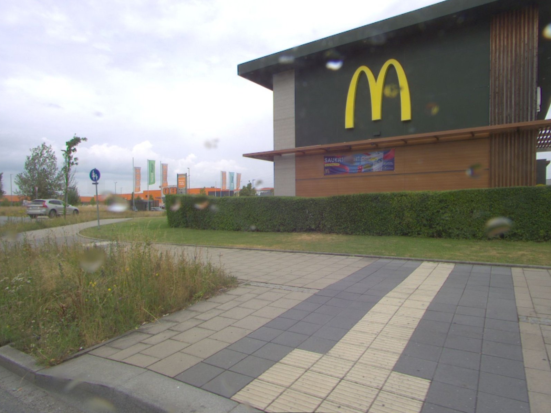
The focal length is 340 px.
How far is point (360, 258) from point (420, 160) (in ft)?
34.1

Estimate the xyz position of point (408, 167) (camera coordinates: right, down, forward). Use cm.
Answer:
(650, -181, 1614)

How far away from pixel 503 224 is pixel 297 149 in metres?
11.6

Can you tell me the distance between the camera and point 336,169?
1839cm

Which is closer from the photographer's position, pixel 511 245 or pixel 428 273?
pixel 428 273

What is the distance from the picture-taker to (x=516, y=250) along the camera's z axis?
291 inches

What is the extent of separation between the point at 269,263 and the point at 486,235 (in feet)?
20.8

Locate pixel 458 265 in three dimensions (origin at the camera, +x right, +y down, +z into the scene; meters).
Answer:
(3.49, 1.07, 6.25)

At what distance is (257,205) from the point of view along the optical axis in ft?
45.7

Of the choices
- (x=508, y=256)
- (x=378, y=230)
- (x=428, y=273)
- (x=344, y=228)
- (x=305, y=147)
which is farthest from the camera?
(x=305, y=147)

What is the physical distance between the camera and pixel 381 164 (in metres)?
16.9

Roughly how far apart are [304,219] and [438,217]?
4.75 m

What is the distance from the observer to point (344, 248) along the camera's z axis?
8.57 metres

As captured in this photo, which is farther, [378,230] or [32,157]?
[32,157]

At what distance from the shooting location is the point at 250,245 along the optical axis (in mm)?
9727

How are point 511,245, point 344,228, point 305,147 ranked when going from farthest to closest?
point 305,147
point 344,228
point 511,245

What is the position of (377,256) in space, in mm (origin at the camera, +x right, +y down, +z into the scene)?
(2232, 1058, 7234)

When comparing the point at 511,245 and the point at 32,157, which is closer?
the point at 511,245

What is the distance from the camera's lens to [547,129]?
13.3 metres

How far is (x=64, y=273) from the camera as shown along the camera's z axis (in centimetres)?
524

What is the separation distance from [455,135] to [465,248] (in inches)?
332

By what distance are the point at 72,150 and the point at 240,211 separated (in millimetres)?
17330

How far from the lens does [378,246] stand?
28.6 feet
